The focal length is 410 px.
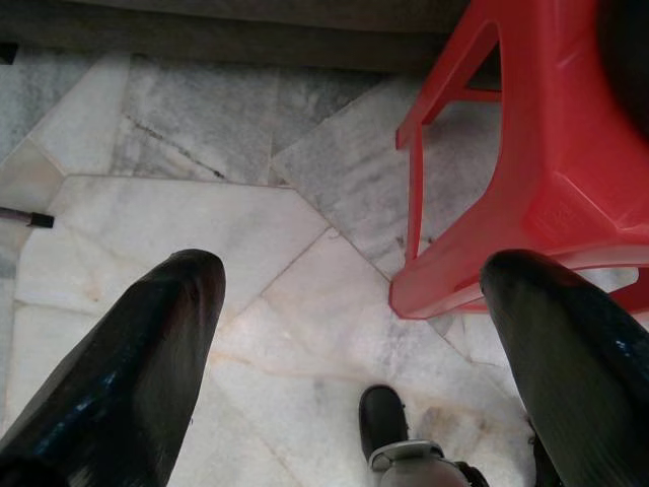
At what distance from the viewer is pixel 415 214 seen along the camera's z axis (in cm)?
55.6

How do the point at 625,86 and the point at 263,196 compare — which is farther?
the point at 263,196

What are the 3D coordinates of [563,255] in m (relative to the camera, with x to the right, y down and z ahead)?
(0.154, 0.006, 0.266)

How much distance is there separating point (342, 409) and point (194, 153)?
49.3cm

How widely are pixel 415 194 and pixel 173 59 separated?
52.7cm

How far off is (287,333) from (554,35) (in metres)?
0.524

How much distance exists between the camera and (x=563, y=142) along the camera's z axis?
24.9 cm

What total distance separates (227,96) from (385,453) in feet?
2.047

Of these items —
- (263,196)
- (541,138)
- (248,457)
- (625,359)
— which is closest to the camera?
(625,359)

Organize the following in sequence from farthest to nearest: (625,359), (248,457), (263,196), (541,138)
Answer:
1. (263,196)
2. (248,457)
3. (541,138)
4. (625,359)

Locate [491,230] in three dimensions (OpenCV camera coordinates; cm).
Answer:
(12.8, -1.1, 31.7)

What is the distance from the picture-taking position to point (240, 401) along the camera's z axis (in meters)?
0.638

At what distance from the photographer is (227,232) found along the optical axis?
69.3 centimetres

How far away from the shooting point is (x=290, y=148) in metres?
0.716

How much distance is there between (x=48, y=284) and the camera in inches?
27.21

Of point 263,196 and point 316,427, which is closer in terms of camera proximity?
point 316,427

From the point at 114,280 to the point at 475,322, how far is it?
1.940 feet

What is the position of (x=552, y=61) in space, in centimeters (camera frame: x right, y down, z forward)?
(14.3, -11.6, 25.8)

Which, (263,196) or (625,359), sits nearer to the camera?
(625,359)

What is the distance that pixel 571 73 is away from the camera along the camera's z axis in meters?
0.251

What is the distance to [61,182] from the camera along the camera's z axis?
2.385 ft

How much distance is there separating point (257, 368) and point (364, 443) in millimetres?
196

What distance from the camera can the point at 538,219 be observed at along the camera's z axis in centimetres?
26.2
